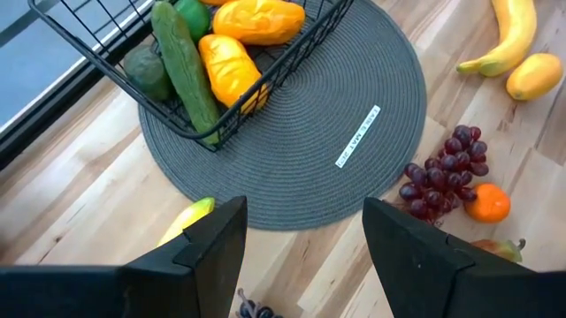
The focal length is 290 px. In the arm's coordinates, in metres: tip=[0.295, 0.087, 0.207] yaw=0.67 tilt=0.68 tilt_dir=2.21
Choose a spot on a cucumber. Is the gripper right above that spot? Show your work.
Cucumber: at (185, 64)
Where the gripper would land: (290, 243)
Offset right in the image: about -0.118 m
Offset up in the image: about 0.189 m
Image right, in the arm's axes = (cos(yaw), sin(yaw)) = (cos(0.67), sin(0.67)) = (0.784, 0.621)
Image up, in the arm's axes = (-sin(yaw), cos(yaw)) = (-0.621, 0.784)
Move = offset right * image right + offset up * image up = -0.118 * (0.784, 0.621) + 0.189 * (-0.621, 0.784) = (-0.210, 0.075) m
Target = tip + move = (0.295, 0.087) + (-0.210, 0.075) = (0.085, 0.162) m
Length of the move = sqrt((-0.210)^2 + 0.075^2) = 0.223 m
Lined up (within 0.02 m)? 0.223 >= 0.02, so no
